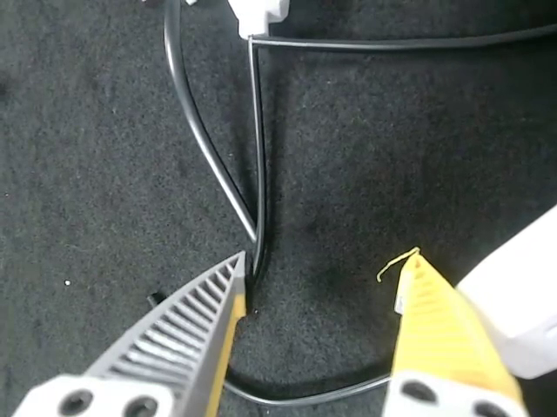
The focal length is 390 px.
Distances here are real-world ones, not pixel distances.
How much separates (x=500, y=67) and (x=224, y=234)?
0.358 ft

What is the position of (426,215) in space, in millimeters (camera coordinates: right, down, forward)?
(48, 2, 127)

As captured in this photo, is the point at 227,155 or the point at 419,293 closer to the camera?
the point at 419,293

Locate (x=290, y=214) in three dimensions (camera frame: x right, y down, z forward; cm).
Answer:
(0.5, 0.2, 14.4)

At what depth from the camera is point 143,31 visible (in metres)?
0.170

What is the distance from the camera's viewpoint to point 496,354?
0.085m

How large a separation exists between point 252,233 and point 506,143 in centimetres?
8.9

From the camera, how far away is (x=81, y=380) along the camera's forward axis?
75 mm

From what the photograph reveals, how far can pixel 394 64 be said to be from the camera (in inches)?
5.13

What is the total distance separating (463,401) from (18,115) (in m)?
0.224

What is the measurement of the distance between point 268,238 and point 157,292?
58 mm

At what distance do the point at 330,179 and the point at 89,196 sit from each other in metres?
0.115

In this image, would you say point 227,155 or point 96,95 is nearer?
point 227,155

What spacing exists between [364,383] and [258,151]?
0.295 ft

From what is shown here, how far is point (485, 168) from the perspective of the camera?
12.0 centimetres

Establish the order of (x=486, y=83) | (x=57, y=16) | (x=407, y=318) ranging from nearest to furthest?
1. (x=407, y=318)
2. (x=486, y=83)
3. (x=57, y=16)

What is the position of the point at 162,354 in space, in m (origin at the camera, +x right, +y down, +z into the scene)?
(-0.025, 0.032, 0.086)

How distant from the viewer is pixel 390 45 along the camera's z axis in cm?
13.1

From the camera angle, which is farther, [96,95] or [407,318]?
[96,95]

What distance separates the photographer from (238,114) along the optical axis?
0.152 m

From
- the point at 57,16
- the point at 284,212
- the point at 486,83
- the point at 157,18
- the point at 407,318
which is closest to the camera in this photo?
the point at 407,318

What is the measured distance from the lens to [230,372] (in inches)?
6.10

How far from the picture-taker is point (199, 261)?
0.160 meters
